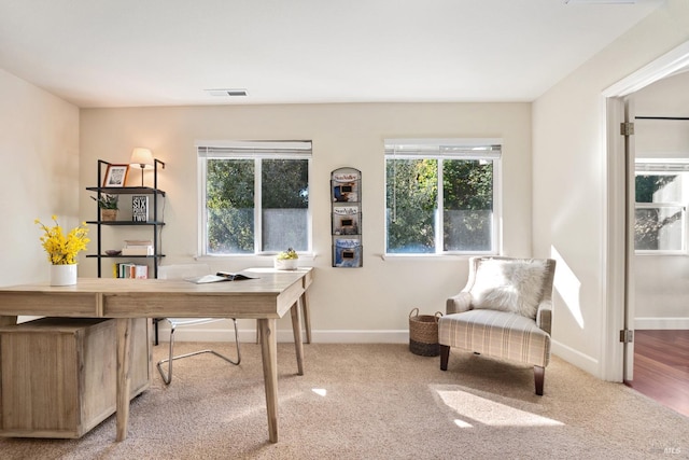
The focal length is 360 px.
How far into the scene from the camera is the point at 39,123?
3.16m

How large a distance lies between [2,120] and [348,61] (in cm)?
275

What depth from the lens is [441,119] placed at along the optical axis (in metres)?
3.56

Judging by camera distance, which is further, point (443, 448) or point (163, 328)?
point (163, 328)

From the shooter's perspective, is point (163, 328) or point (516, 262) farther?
point (163, 328)

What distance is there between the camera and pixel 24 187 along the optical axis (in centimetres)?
301

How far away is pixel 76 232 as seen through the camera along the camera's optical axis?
2074 millimetres

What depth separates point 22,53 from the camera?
2566mm

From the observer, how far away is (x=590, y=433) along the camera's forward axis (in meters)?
1.90

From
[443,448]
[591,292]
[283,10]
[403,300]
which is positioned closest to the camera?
[443,448]

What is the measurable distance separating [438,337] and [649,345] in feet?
6.95

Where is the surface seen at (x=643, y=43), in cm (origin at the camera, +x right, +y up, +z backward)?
(188, 117, -226)

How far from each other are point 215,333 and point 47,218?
72.6 inches

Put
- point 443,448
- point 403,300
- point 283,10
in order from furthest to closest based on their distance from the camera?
point 403,300
point 283,10
point 443,448

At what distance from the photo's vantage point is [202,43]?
2459mm

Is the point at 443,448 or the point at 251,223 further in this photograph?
the point at 251,223

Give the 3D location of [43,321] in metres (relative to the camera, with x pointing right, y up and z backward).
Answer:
(-1.65, -0.50, -1.96)

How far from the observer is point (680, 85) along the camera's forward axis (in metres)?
3.52

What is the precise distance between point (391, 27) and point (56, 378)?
2726 mm

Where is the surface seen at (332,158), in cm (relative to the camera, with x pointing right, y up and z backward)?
(-12, 71, -358)

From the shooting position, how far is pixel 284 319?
11.7 ft

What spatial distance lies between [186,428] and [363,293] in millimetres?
1961

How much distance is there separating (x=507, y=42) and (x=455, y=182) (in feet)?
4.75
